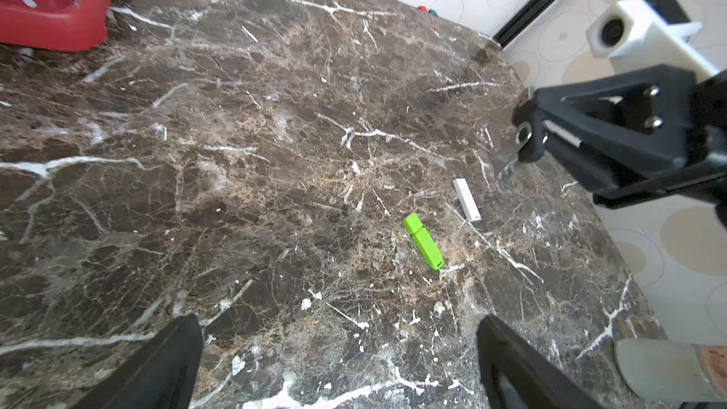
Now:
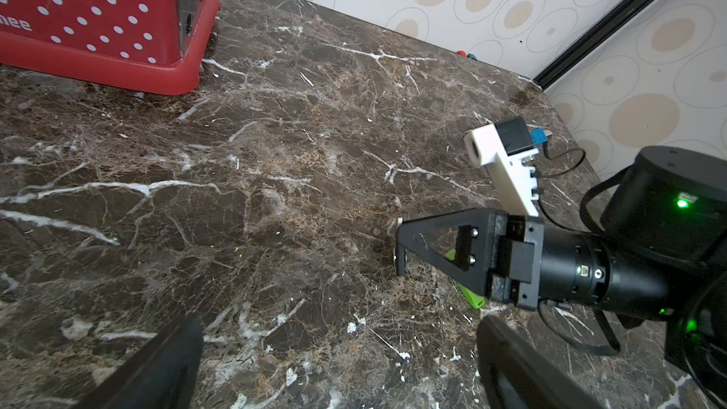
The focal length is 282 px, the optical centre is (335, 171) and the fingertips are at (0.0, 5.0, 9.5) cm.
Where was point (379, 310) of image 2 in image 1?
[336, 282]
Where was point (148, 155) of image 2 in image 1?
[42, 127]
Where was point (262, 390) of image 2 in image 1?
[204, 384]
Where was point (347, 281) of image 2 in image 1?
[301, 256]
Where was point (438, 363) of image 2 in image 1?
[397, 329]
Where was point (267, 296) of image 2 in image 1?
[207, 281]
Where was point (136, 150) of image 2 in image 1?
[24, 121]
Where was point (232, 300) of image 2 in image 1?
[163, 291]
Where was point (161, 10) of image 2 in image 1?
out of view
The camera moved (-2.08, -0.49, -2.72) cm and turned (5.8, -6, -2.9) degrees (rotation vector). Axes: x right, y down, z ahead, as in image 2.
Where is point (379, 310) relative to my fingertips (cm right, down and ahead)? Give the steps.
Same point in image 1: (336, 282)
Lens distortion: small
With the camera's turn undone = (336, 282) rotated by (-5.8, 6, 2.9) degrees = (360, 318)
Parallax in x = 360 − 379 = -19 px
Pixels from centre = 360 − 335 = 25 px
Depth = (focal length × move right − pixels from centre × move ahead) ÷ parallax = (282 × (-2.08) − 25 × (-2.72)) ÷ (-19) = (-586.56 − (-68)) ÷ (-19) = -518.56 ÷ (-19) = 27.3 cm
Right of the camera ≈ 4.2 cm
Down from the camera ≈ 12.6 cm
Offset = (right, down, depth) − fingertips = (4.2, 12.6, 27.3) − (0.0, 5.0, 9.5) = (4.2, 7.6, 17.8) cm
If I closed now, would that point be between the fingertips? no
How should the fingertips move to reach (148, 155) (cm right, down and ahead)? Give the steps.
Same point in image 1: (42, 127)
Lens distortion: small
With the camera's turn undone = (42, 127) rotated by (-5.8, 6, 2.9) degrees = (102, 146)
Parallax in x = 102 − 148 = -46 px
Pixels from centre = 102 − 335 = -233 px
Depth = (focal length × move right − pixels from centre × move ahead) ÷ parallax = (282 × (-2.08) − (-233) × (-2.72)) ÷ (-46) = (-586.56 − 633.76) ÷ (-46) = -1220.32 ÷ (-46) = 26.5 cm
Right of the camera ≈ -17.7 cm
Down from the camera ≈ -1.4 cm
Offset = (right, down, depth) − fingertips = (-17.7, -1.4, 26.5) − (0.0, 5.0, 9.5) = (-17.7, -6.4, 17.0) cm
If I closed now, would that point be between the fingertips? no
